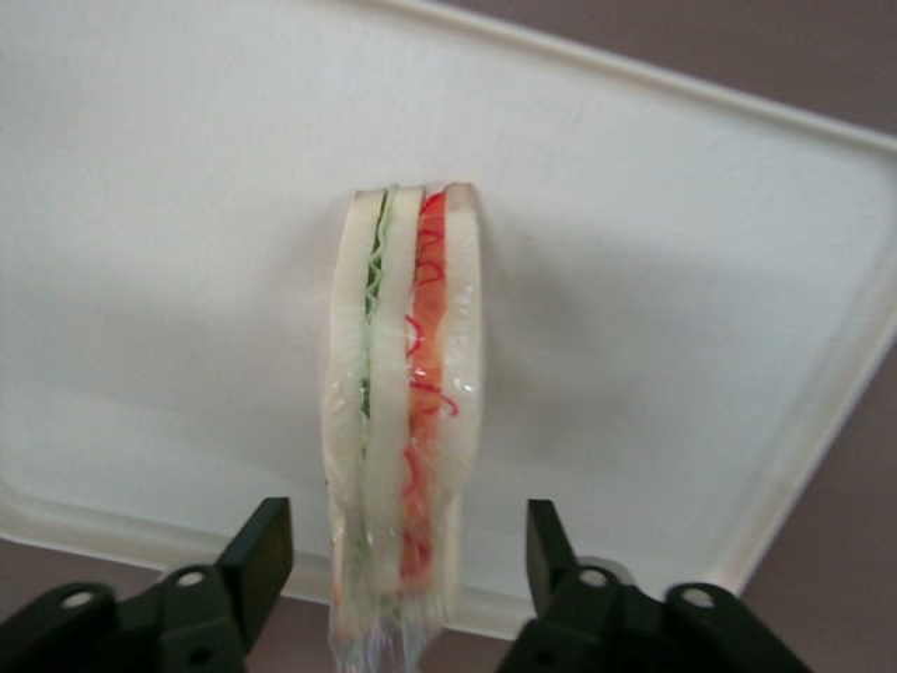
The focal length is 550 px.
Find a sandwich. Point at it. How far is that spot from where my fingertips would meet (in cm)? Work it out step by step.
Where the fingertips would meet: pixel (412, 518), depth ≈ 16.3 cm
Sandwich: pixel (404, 421), depth ≈ 16.4 cm
Forward = object depth - fingertip depth = 16.4 - 16.3 = 0.1 cm
Right of the fingertips ≈ -0.2 cm
Down from the fingertips ≈ -2.9 cm
Distance = √(forward² + right² + down²) = √(0.1² + (-0.2)² + (-2.9)²) = 2.9 cm
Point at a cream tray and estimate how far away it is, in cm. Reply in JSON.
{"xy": [168, 281], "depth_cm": 22.0}
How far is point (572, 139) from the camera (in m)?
0.198
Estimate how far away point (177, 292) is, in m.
0.222
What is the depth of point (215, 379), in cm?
23.6
